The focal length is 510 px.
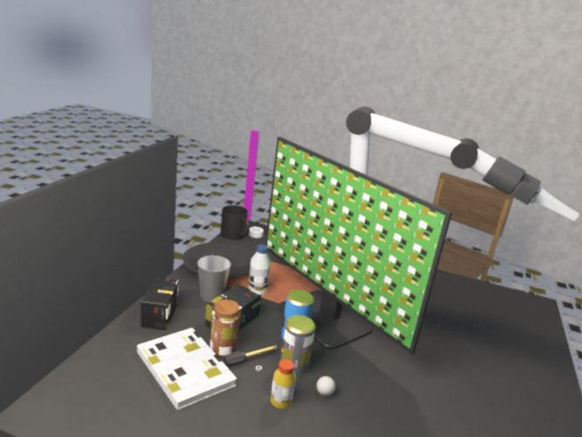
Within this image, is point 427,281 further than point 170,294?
No

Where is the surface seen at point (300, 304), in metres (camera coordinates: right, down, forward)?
(0.023, 0.202, 1.192)

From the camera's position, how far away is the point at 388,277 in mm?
1153

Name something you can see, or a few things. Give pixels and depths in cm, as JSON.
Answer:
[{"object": "mug", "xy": [234, 223], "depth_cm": 169.6}, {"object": "cup", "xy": [210, 278], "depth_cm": 132.2}, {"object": "monitor", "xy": [354, 246], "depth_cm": 122.0}, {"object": "jar", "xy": [224, 328], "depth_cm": 113.3}]

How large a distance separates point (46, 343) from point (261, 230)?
755 mm

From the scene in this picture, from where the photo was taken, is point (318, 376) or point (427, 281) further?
point (318, 376)

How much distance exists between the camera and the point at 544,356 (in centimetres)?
133.0

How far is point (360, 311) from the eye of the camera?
124.1cm

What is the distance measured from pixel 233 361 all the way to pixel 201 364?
7.2 cm

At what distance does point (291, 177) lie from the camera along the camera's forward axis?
136.2cm

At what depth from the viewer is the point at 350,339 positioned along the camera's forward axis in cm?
127.5

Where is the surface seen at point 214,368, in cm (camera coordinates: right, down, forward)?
(-16.6, 32.4, 110.3)

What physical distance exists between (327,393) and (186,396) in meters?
0.294

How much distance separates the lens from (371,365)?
1.210 metres

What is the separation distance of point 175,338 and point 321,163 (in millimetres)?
545

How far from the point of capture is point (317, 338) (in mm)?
1262

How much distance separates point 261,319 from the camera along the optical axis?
4.340 ft

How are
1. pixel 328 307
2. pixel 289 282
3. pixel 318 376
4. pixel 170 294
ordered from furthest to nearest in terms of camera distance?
pixel 289 282 > pixel 328 307 > pixel 170 294 > pixel 318 376
